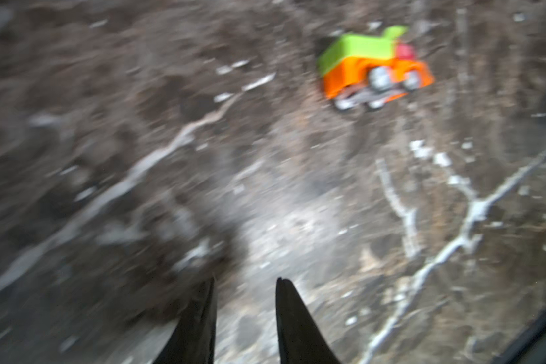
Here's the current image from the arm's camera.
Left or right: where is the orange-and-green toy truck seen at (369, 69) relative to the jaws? right
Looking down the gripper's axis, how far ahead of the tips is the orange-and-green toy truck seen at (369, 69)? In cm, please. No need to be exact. 5 centimeters
